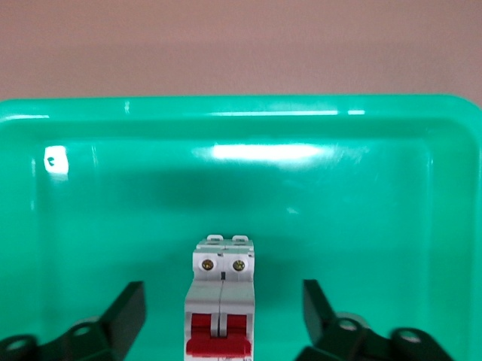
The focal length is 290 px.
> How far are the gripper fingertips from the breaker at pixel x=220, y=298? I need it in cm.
1.3
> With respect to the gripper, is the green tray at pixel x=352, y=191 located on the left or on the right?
right
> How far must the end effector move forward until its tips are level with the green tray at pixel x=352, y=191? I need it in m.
0.046
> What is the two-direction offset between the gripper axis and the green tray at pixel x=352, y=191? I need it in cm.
right: 8.8 and up: 4.8
